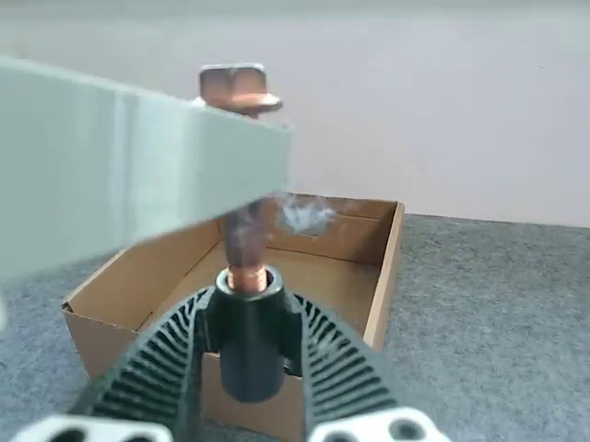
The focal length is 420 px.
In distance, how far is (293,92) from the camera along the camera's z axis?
1.361 ft

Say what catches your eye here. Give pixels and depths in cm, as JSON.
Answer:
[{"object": "black sleeve", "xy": [247, 354], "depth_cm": 11.4}]

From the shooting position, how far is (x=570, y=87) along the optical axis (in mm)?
351

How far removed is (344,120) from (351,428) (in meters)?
0.368

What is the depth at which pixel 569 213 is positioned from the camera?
402 mm

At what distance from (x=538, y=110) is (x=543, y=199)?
0.088 meters

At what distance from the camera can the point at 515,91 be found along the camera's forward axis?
0.364 metres

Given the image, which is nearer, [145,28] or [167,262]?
[167,262]

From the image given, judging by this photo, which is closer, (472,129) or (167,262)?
(167,262)

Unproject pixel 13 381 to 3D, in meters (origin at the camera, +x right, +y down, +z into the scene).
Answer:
(-0.185, 0.111, 0.279)

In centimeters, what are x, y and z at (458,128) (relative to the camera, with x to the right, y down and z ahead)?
(15.7, -8.2, 39.1)

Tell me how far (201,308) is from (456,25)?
1.127ft

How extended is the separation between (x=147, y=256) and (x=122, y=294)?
0.116 feet

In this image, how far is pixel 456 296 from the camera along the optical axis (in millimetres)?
333

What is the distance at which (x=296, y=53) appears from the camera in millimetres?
396

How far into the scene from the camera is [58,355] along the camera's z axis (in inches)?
11.68

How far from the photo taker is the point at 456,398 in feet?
0.838

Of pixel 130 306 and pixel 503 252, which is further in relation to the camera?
pixel 503 252
